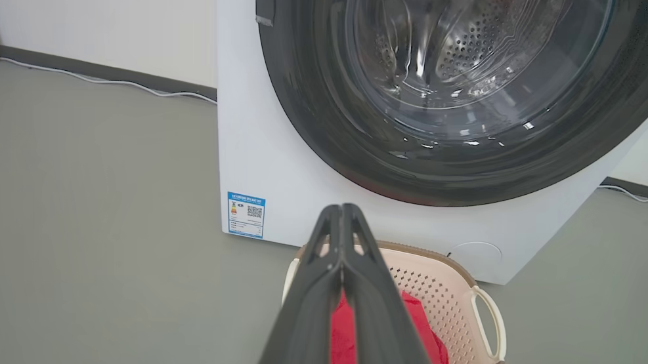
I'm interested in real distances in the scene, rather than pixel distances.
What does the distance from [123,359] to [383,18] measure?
0.565 m

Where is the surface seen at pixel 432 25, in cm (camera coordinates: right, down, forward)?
(13.2, -19.3, 37.4)

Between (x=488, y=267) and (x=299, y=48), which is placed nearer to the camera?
(x=299, y=48)

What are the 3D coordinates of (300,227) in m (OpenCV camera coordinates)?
(-0.042, 0.080, 0.577)

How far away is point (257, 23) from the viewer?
337mm

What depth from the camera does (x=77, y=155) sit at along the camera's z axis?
737 millimetres

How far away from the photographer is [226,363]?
47.0 cm

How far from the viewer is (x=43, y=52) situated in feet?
3.195

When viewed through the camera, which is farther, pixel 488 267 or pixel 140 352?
pixel 488 267

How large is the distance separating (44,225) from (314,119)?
1.805 feet

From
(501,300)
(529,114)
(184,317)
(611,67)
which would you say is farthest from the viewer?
(501,300)

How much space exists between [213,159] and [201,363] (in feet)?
1.508

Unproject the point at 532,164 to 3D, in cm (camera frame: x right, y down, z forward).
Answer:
(27.3, -2.4, 40.3)

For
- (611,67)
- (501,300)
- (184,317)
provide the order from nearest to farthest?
(611,67), (184,317), (501,300)

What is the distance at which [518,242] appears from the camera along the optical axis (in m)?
0.541

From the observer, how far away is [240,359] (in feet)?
1.566

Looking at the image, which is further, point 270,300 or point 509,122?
point 270,300

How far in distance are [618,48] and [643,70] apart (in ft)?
0.128

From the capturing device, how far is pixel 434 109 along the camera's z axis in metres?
0.428

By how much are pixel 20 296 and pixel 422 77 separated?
2.202 ft

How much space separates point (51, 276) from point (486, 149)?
0.689 m

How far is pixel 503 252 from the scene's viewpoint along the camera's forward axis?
1.849 ft

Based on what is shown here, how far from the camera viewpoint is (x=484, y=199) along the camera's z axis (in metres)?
0.441
